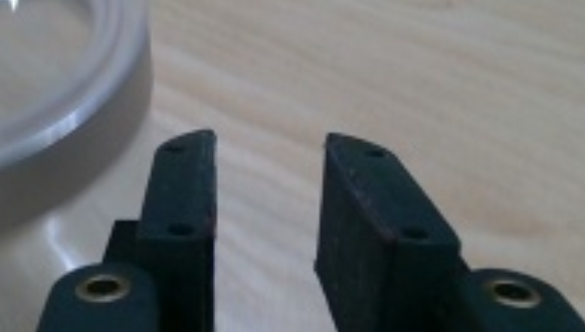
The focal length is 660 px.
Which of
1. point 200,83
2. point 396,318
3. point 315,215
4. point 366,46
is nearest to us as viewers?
point 396,318

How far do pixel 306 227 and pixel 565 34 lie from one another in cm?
15.4

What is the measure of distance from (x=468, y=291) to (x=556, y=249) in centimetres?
14.6

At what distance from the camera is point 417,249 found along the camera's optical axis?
0.254 feet

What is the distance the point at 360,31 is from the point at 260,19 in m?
0.04

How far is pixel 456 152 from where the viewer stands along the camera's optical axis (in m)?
0.23

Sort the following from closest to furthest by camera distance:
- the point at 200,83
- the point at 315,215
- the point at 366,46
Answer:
the point at 315,215 < the point at 200,83 < the point at 366,46

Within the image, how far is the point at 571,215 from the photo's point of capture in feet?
0.71

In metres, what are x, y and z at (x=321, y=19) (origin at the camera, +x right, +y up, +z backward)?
(0.011, 0.060, -0.272)

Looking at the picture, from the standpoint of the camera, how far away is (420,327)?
8.0 centimetres

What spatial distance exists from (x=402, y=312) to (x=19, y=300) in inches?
5.04

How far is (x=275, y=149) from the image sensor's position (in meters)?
0.22

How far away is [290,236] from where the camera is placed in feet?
0.65

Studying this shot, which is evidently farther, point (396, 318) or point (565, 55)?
point (565, 55)

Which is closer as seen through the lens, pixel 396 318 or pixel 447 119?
pixel 396 318

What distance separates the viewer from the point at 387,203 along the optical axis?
86mm

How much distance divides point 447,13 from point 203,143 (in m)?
0.20

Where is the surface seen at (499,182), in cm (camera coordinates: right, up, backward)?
(6.6, -0.5, -22.2)

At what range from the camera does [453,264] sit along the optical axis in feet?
0.26

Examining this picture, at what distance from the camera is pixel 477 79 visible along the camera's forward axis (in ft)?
0.84

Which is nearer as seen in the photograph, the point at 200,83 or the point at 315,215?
the point at 315,215

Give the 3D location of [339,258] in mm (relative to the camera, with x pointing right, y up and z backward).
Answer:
(6, -13, -97)
